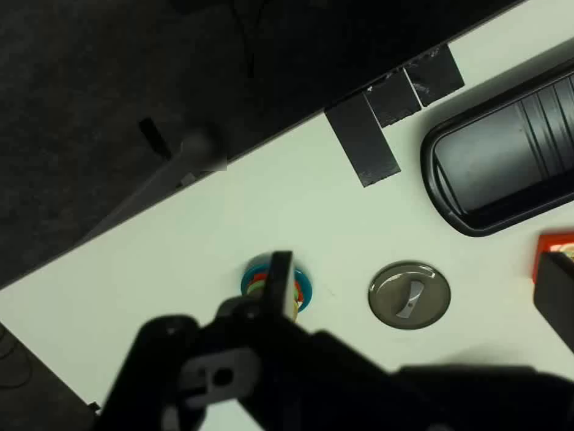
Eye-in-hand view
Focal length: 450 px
**What's the distance from my viewpoint to the lid @ (408, 289)? [m]**
0.616 m.

**Could you tell me the width of the lid @ (408, 289)? [m]**
0.112 m.

